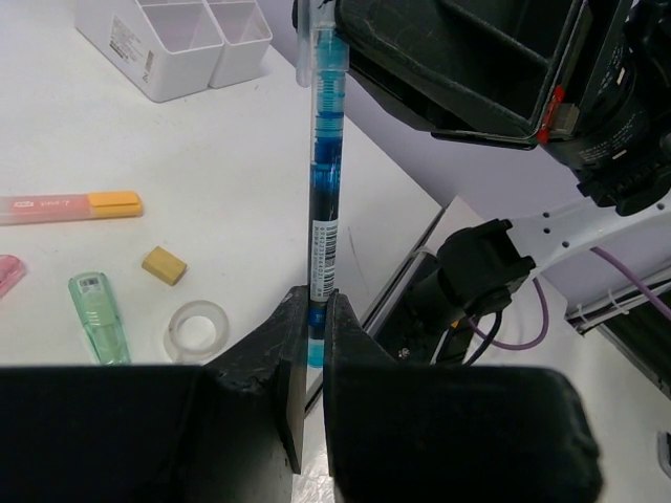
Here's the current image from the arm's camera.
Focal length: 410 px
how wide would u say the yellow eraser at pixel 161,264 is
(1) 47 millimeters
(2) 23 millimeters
2

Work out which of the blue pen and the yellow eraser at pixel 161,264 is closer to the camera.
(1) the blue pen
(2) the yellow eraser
1

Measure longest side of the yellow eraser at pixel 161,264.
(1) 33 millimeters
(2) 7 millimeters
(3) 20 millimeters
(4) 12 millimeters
1

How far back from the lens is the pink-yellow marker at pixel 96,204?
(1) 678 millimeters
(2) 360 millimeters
2

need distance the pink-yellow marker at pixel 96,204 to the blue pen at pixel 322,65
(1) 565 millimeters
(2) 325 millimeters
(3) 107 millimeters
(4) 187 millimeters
2

